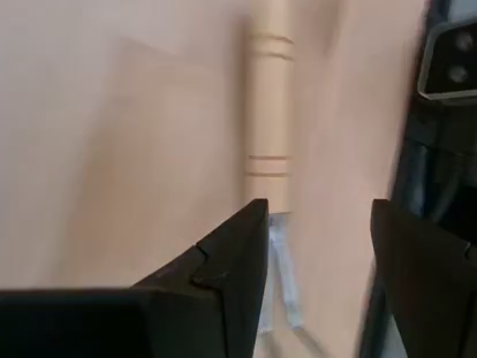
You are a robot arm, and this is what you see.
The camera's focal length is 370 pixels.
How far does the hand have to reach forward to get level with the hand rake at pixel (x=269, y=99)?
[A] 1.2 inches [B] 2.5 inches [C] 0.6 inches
B

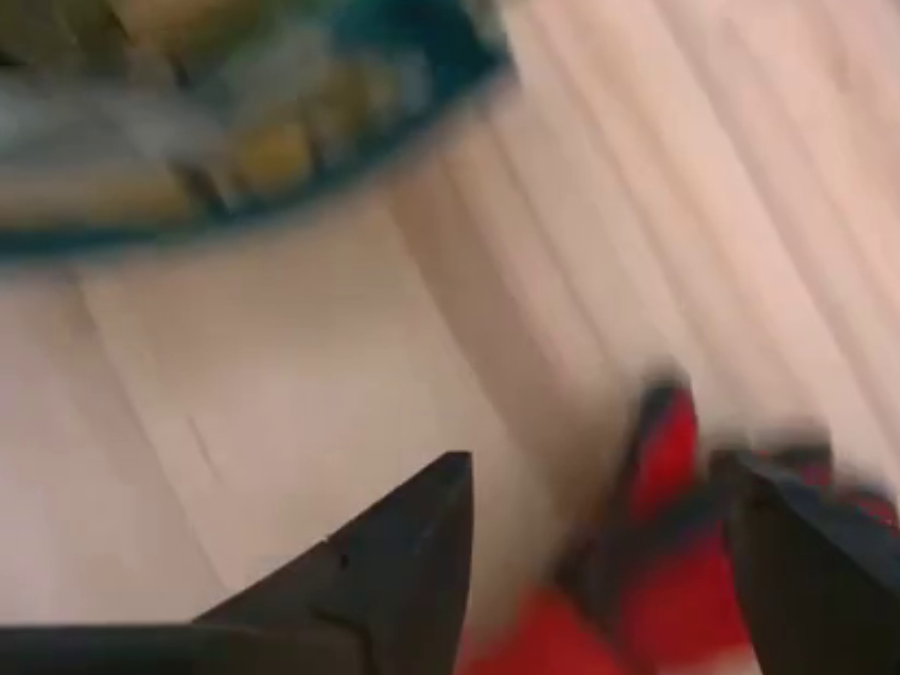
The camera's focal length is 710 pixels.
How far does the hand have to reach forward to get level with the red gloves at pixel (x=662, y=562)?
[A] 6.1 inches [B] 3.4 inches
B

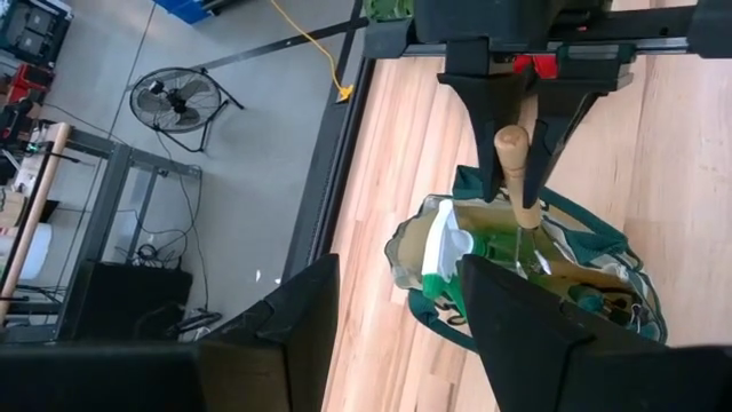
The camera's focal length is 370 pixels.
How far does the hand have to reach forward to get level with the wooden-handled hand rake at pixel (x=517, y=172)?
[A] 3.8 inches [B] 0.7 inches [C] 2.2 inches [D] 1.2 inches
A

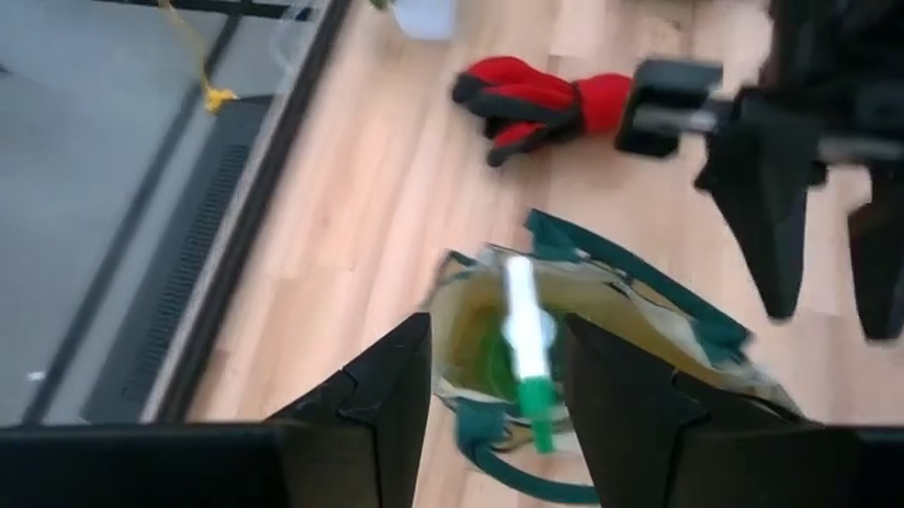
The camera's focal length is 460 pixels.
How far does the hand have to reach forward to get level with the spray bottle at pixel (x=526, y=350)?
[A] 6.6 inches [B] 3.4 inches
B

